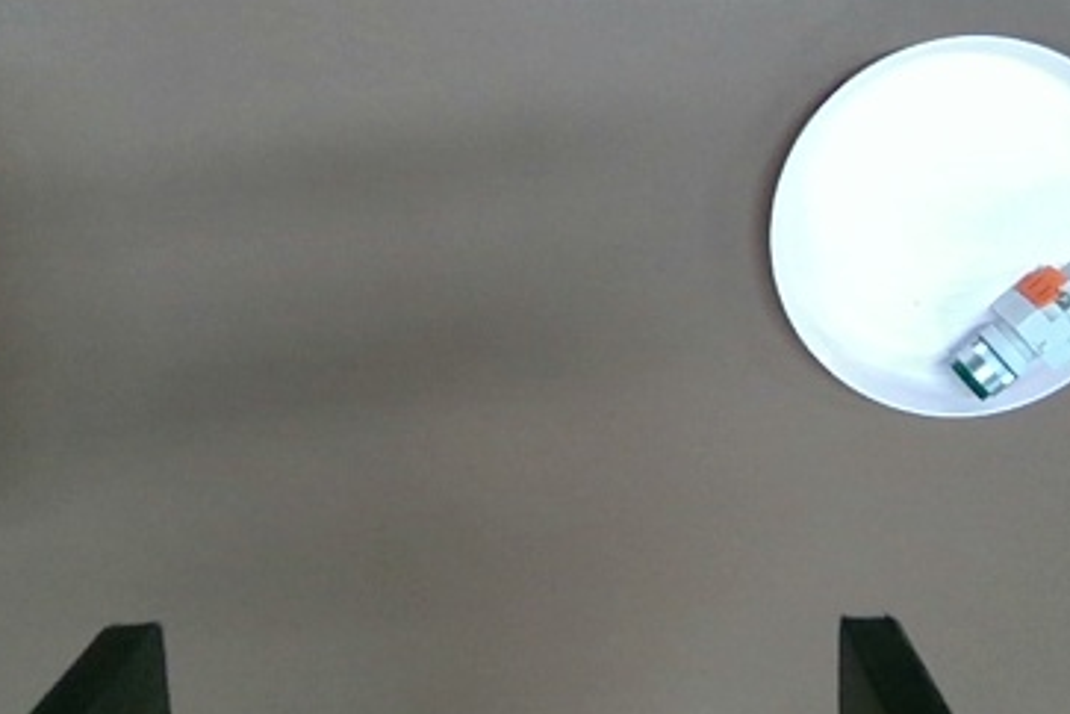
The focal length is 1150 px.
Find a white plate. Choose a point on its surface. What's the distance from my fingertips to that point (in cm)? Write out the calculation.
Where the fingertips would meet: pixel (503, 641), depth ≈ 16.4 cm
White plate: pixel (974, 160), depth ≈ 54.5 cm
Ahead = object depth - fingertip depth = 54.5 - 16.4 = 38.1 cm
Right of the fingertips ≈ 20.0 cm
Down from the fingertips ≈ -9.1 cm
Distance = sqrt(ahead^2 + right^2 + down^2) = sqrt(38.1^2 + 20.0^2 + (-9.1)^2) = 44.0 cm
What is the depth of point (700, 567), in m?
0.598
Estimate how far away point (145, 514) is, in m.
0.601
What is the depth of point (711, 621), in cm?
60.4
